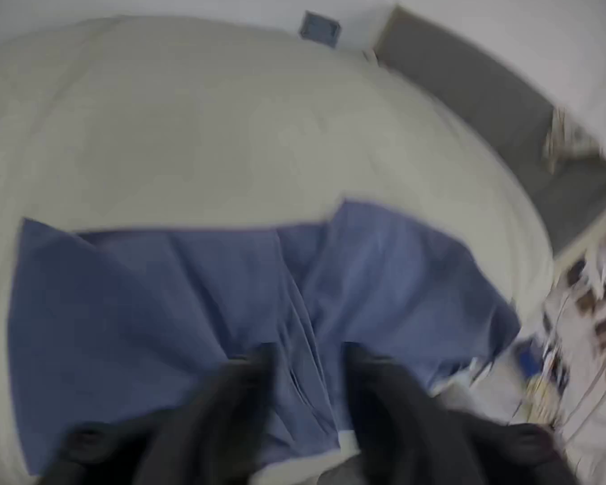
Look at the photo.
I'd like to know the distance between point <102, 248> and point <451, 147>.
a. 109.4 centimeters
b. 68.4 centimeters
b
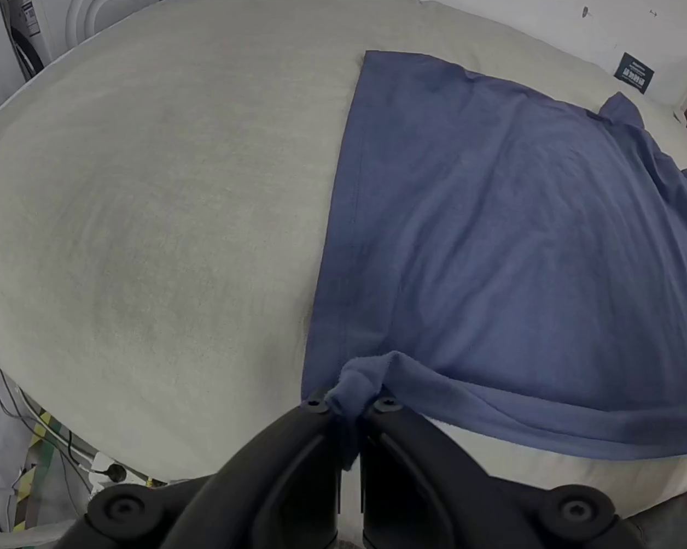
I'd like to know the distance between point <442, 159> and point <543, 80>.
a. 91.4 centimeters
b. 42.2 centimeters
b
